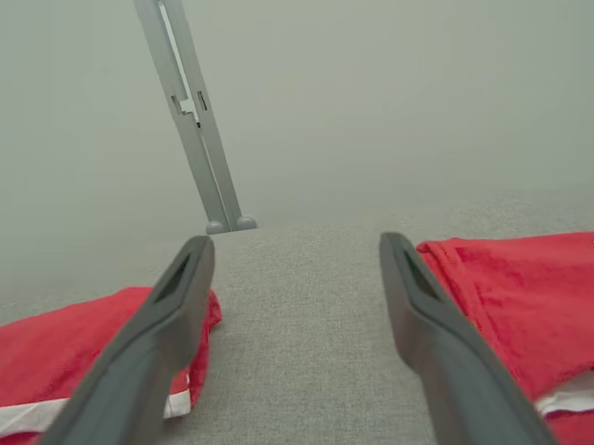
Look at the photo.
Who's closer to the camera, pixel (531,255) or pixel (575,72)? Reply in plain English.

Pixel (531,255).

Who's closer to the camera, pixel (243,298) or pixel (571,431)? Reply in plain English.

Pixel (571,431).

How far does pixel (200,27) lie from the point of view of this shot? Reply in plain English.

It's roughly 70.3 centimeters from the lens.

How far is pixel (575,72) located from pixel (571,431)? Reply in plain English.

Approximately 70.0 centimeters.

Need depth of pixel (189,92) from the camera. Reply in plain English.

The camera is 75.5 centimeters from pixel (189,92).

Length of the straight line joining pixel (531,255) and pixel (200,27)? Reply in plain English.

Estimated: 63.9 centimeters.

